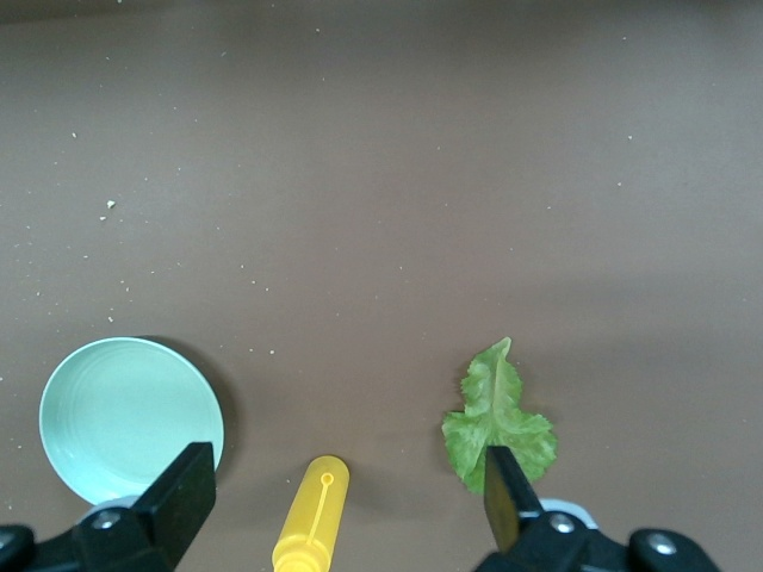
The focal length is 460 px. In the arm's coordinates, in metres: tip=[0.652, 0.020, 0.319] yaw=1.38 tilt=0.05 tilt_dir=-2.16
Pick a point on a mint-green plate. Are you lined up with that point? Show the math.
Mint-green plate: pixel (125, 404)
Where the gripper would land: (386, 316)
Error right in the image ≈ -0.285 m
Error up in the image ≈ -0.094 m
Image right, in the arm's axes = (cos(yaw), sin(yaw)) = (cos(1.38), sin(1.38)) = (0.190, 0.982)
Image up, in the arm's axes = (-sin(yaw), cos(yaw)) = (-0.982, 0.190)
Move = error right * image right + error up * image up = -0.285 * (0.190, 0.982) + (-0.094) * (-0.982, 0.190) = (0.038, -0.298) m
Target = tip + move = (0.652, 0.020) + (0.038, -0.298) = (0.690, -0.278) m
Length of the move = sqrt(0.038^2 + (-0.298)^2) = 0.300 m
Lined up (within 0.02 m)? 0.300 >= 0.02, so no
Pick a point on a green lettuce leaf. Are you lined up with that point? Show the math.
Green lettuce leaf: pixel (491, 420)
Where the gripper would land: (386, 316)
Error right in the image ≈ 0.109 m
Error up in the image ≈ -0.109 m
Image right, in the arm's axes = (cos(yaw), sin(yaw)) = (cos(1.38), sin(1.38)) = (0.190, 0.982)
Image up, in the arm's axes = (-sin(yaw), cos(yaw)) = (-0.982, 0.190)
Move = error right * image right + error up * image up = 0.109 * (0.190, 0.982) + (-0.109) * (-0.982, 0.190) = (0.128, 0.086) m
Target = tip + move = (0.652, 0.020) + (0.128, 0.086) = (0.780, 0.106) m
Length of the move = sqrt(0.128^2 + 0.086^2) = 0.154 m
Lined up (within 0.02 m)? 0.154 >= 0.02, so no
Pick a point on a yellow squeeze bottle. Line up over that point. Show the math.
Yellow squeeze bottle: pixel (305, 542)
Where the gripper would land: (386, 316)
Error right in the image ≈ -0.062 m
Error up in the image ≈ -0.162 m
Image right, in the arm's axes = (cos(yaw), sin(yaw)) = (cos(1.38), sin(1.38)) = (0.190, 0.982)
Image up, in the arm's axes = (-sin(yaw), cos(yaw)) = (-0.982, 0.190)
Move = error right * image right + error up * image up = -0.062 * (0.190, 0.982) + (-0.162) * (-0.982, 0.190) = (0.147, -0.092) m
Target = tip + move = (0.652, 0.020) + (0.147, -0.092) = (0.799, -0.072) m
Length of the move = sqrt(0.147^2 + (-0.092)^2) = 0.173 m
Lined up before the move (within 0.02 m)? 0.173 >= 0.02, so no
